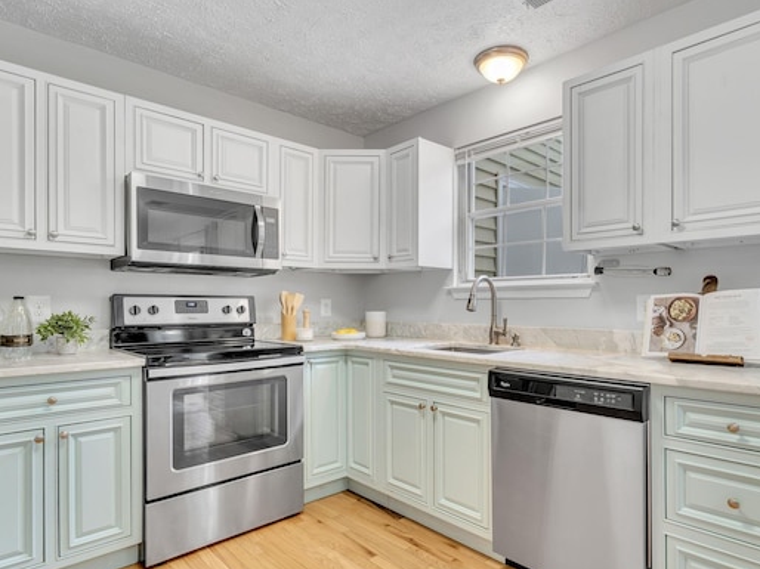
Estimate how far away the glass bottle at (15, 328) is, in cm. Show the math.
Endpoints: (19, 296), (16, 360)
Real size ~ 28.8 cm
Apparent size = sqrt((19 - 16)**2 + (360 - 296)**2) = 64 px
Focal length ~ 480 px
Distance = focal length * real size / apparent size = 480 * 28.8 / 64 = 216.0 cm
